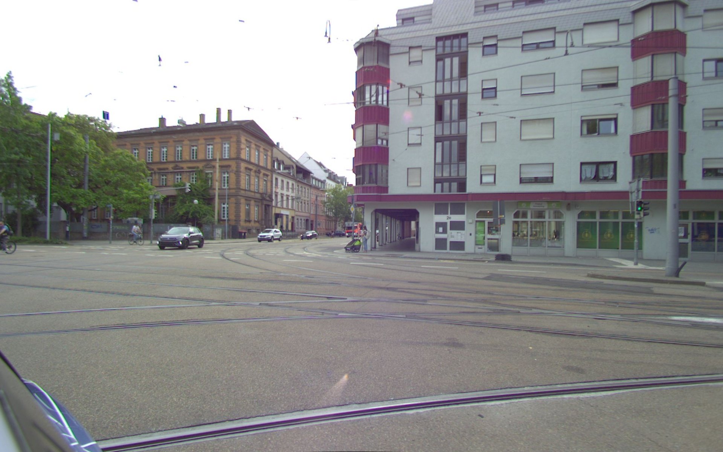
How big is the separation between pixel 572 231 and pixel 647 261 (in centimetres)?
394

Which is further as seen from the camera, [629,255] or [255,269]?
[629,255]

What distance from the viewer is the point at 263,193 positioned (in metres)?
59.5

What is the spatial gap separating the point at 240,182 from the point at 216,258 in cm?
3765

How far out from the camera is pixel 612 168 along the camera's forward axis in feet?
74.4

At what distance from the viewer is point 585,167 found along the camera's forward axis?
2308cm

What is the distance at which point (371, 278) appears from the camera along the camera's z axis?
1112cm

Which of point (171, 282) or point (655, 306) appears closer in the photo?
point (655, 306)

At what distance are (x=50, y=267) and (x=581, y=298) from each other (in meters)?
15.6

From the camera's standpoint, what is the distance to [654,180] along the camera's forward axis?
21.2 metres

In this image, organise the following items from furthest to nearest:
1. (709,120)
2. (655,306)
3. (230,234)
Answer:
(230,234) → (709,120) → (655,306)

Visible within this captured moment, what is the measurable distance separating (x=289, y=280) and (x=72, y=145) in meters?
34.8

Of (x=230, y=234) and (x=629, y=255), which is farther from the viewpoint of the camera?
(x=230, y=234)

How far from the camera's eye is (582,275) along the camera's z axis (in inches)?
529

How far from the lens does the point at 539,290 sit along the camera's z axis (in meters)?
9.32

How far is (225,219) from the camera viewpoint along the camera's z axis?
52.8m

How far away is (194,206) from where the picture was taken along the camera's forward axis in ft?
157

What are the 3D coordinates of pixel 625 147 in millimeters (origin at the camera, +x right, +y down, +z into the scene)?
(15988, -4454, 22270)

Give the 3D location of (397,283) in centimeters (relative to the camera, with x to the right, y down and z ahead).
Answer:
(113, 155, 1024)

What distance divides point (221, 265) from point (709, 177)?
26238 millimetres

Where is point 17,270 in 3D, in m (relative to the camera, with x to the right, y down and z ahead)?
(-10.42, 1.37, 11.59)

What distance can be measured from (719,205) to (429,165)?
1617 centimetres

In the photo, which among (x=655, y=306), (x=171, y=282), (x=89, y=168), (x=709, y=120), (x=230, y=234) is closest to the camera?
(x=655, y=306)
